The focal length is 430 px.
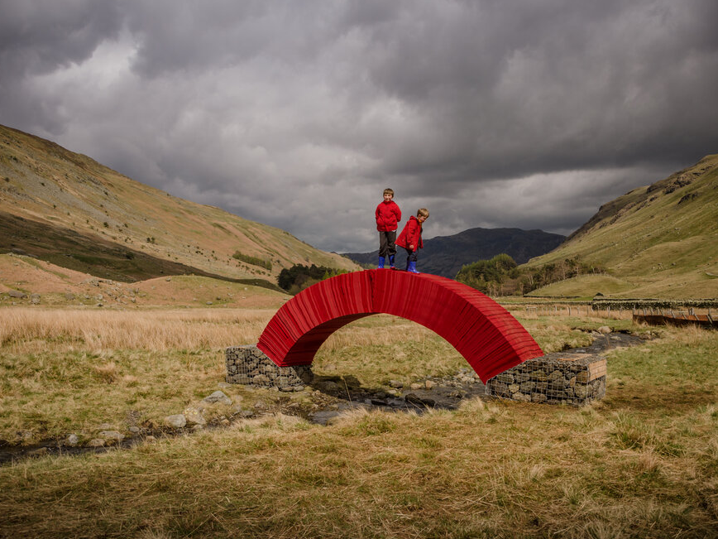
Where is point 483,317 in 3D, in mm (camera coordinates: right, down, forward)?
(3142, 1219, 10948)

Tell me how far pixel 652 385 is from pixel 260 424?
11300mm

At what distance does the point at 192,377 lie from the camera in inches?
645

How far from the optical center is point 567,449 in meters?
6.69

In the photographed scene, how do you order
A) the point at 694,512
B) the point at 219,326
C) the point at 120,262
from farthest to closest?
1. the point at 120,262
2. the point at 219,326
3. the point at 694,512

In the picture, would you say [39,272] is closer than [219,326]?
No

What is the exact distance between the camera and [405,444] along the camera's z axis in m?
7.56

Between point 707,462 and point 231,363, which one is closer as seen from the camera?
point 707,462

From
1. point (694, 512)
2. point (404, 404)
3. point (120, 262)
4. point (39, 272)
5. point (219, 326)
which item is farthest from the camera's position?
point (120, 262)

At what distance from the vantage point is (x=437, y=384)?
1770cm

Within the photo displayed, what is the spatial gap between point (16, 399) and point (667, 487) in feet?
51.8

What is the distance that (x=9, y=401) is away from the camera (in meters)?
12.5

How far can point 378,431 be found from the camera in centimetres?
843

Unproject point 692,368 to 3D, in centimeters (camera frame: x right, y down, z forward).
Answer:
(1137, 336, 1483)

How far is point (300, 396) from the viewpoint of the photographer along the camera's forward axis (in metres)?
15.3

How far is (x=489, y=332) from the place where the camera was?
11.0 m

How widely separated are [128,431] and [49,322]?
10.8 meters

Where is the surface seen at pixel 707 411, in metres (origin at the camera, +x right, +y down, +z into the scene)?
(6.71, 2.73, 8.38)

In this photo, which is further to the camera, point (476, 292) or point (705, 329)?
point (705, 329)

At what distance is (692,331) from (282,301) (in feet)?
151

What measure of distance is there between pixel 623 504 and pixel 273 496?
4.17 meters

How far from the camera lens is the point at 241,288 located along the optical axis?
208ft

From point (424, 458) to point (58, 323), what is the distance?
1908 centimetres
